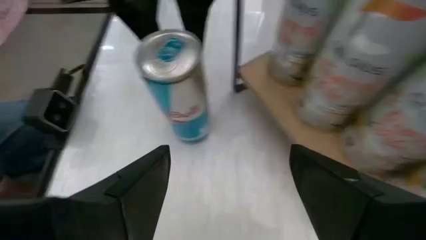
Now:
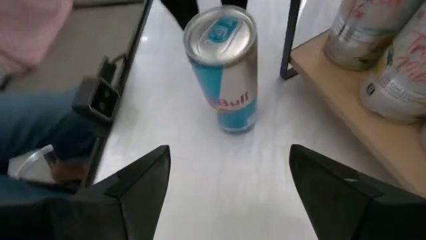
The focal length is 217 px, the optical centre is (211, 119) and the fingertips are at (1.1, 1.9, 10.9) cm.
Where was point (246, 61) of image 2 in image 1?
[193, 78]
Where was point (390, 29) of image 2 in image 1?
[311, 53]
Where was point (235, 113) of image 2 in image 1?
[189, 124]
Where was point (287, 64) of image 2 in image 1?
[235, 79]
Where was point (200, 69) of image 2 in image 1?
[152, 84]
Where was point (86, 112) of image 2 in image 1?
[38, 123]
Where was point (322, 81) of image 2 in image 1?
[265, 95]
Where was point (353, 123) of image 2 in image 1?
[289, 131]
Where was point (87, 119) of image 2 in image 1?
[42, 132]
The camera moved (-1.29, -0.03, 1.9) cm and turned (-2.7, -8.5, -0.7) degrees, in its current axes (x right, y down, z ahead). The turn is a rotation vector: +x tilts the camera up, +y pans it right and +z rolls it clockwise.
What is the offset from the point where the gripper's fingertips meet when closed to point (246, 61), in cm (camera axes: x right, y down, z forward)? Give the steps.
Match in image 1: (193, 78)
Lens distortion: small
Without the rotation = (193, 78) rotated by (2.7, 8.5, 0.7) degrees = (226, 67)
Disparity in x = 226 - 246 = -20 px
Pixels from centre = 226 - 211 = 15 px
Depth = (focal length × move right - pixels from centre × move ahead) / disparity = (217 × (-1.29) - 15 × 1.9) / (-20) = (-279.93 - 28.5) / (-20) = -308.43 / (-20) = 15.4 cm
Right of the camera = (x - centre x) × depth / focal length = (246 - 211) × 15.4 / 217 = 2.5 cm
Down from the camera = (y - centre y) × depth / focal length = (61 - 119) × 15.4 / 217 = -4.1 cm
Offset = (right, down, depth) - fingertips = (2.5, -4.1, 15.4) - (1.1, 1.9, 10.9) = (1.4, -6.0, 4.5) cm
Would the fingertips close on that exact spot? no
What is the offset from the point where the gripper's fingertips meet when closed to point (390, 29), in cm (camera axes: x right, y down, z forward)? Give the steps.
Match in image 1: (311, 53)
Lens distortion: small
Without the rotation = (311, 53) rotated by (2.7, 8.5, 0.7) degrees = (356, 37)
Disparity in x = 356 - 390 = -34 px
Pixels from centre = 356 - 211 = 145 px
Depth = (focal length × move right - pixels from centre × move ahead) / disparity = (217 × (-1.29) - 145 × 1.9) / (-34) = (-279.93 - 275.5) / (-34) = -555.43 / (-34) = 16.3 cm
Right of the camera ≈ 13.6 cm
Down from the camera ≈ -6.9 cm
Offset = (right, down, depth) - fingertips = (13.6, -6.9, 16.3) - (1.1, 1.9, 10.9) = (12.5, -8.8, 5.4) cm
Would the fingertips close on that exact spot? no
